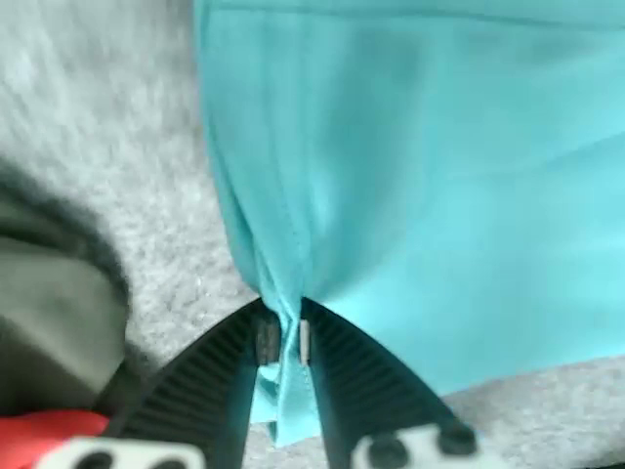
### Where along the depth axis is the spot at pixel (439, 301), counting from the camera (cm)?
15.7 cm

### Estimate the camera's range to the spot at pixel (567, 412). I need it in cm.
23.1 cm

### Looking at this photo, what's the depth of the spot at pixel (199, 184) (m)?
0.128 m

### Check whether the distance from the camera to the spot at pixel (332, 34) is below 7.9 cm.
no

